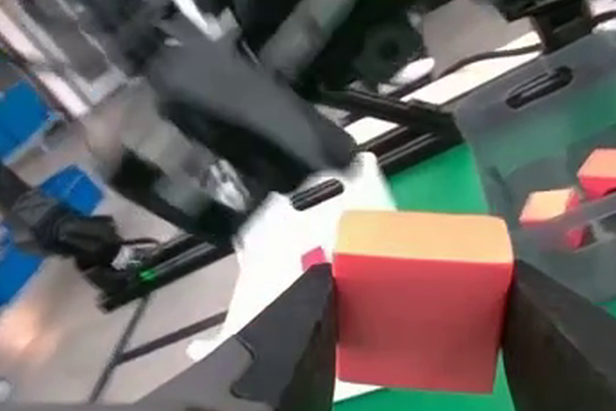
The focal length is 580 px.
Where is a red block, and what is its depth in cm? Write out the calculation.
Position in the image: (424, 301)
Endpoints: (416, 388), (424, 213)
Span in the image = sqrt((424 - 416)**2 + (388 - 213)**2) = 175 px
Actual span ~ 2.8 cm
Distance from the camera = focal length * actual span / span in the image = 580 * 2.8 / 175 = 9.3 cm
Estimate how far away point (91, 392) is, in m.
2.27
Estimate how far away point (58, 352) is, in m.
2.72
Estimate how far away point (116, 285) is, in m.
0.69
